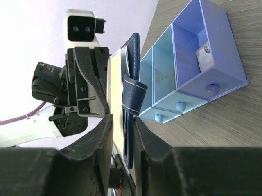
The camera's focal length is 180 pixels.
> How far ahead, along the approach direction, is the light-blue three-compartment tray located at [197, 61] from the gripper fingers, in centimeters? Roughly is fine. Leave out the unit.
19
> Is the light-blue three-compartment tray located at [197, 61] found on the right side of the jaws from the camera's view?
Yes
